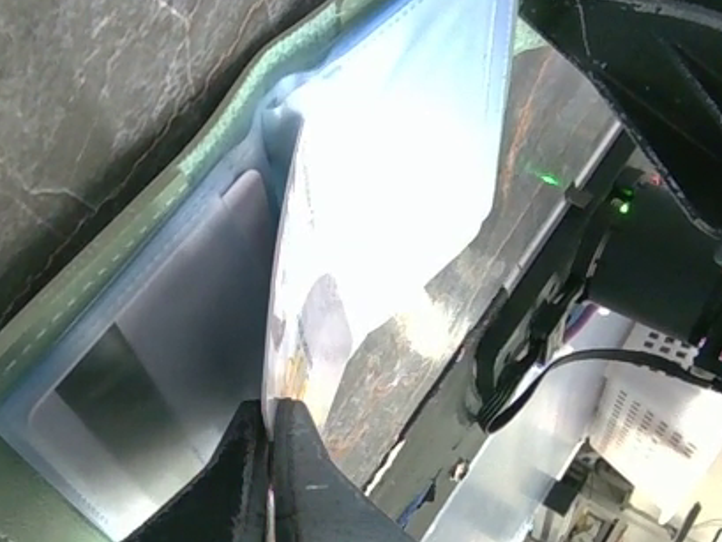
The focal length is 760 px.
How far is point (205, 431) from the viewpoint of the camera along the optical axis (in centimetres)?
14.2

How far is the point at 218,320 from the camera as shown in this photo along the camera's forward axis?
0.431ft

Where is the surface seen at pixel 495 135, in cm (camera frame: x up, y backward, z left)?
(3.4, -20.0, -3.3)

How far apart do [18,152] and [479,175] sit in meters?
0.132

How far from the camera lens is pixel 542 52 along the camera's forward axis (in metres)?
0.243

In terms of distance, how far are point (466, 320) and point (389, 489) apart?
7.6 centimetres

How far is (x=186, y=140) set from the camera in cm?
12.2

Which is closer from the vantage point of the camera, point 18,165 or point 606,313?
point 18,165

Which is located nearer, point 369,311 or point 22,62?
point 22,62

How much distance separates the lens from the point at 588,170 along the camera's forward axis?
0.353 m

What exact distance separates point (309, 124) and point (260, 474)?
0.203ft

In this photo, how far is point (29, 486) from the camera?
0.110m

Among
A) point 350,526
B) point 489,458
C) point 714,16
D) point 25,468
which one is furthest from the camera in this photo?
point 489,458

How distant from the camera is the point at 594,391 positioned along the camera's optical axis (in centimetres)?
71.3

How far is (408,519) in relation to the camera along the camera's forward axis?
1.108 feet

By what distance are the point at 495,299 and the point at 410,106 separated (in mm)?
171

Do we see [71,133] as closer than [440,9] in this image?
Yes

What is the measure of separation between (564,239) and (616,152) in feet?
0.171

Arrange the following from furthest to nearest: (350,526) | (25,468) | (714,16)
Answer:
(714,16) > (25,468) > (350,526)

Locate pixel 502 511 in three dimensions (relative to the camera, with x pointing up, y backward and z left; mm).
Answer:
(-183, -583, -106)

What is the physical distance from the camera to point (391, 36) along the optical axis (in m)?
0.142

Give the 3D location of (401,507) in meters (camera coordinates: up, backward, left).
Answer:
(-0.104, -0.334, -0.017)

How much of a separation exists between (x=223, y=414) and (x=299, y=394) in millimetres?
20
